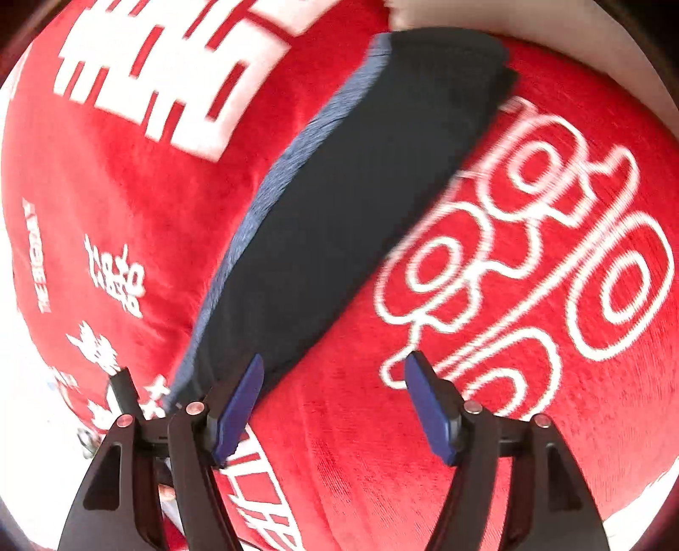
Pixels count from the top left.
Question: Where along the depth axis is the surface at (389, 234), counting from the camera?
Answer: Looks like 6.3 inches.

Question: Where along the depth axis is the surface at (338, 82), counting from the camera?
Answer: Looks like 9.3 inches.

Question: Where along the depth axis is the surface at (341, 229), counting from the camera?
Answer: Looks like 7.4 inches.

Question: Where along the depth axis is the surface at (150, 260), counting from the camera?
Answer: Looks like 13.4 inches.

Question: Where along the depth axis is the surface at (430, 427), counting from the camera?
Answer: Looks like 3.0 inches.

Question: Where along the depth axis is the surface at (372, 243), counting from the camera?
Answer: Looks like 6.6 inches.

